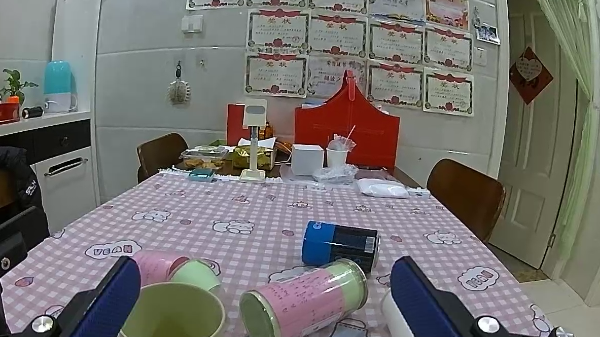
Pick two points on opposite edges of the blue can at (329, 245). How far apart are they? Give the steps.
True size ≈ 11.3 cm
Edge pixels: (302, 242), (378, 253)
Size in pixels = √((378 − 302)² + (253 − 242)²) = 77 px
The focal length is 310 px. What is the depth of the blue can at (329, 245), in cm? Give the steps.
Distance = focal length × true size / size in pixels = 310 × 11.3 / 77 = 45.5 cm
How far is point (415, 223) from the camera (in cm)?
64.4
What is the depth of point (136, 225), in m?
0.568
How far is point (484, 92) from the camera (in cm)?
124.1
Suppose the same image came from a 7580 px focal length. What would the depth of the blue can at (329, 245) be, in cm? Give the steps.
Distance = focal length × true size / size in pixels = 7580 × 11.3 / 77 = 1112.4 cm
